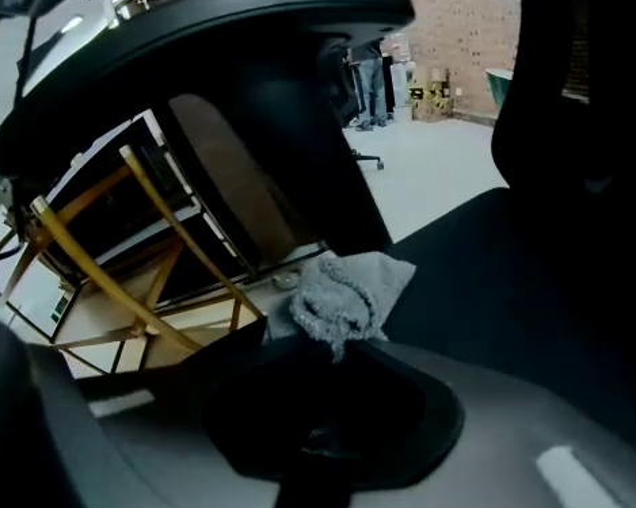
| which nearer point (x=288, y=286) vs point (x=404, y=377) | point (x=404, y=377) |
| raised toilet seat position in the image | not in this picture |
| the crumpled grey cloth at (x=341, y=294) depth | 4 in |
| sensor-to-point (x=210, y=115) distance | 16 in |
